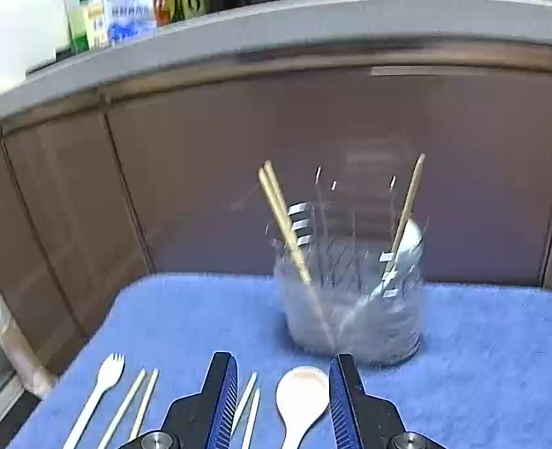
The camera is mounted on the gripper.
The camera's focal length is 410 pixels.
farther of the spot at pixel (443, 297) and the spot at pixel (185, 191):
the spot at pixel (185, 191)
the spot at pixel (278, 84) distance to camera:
42 centimetres
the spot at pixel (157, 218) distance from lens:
56 centimetres
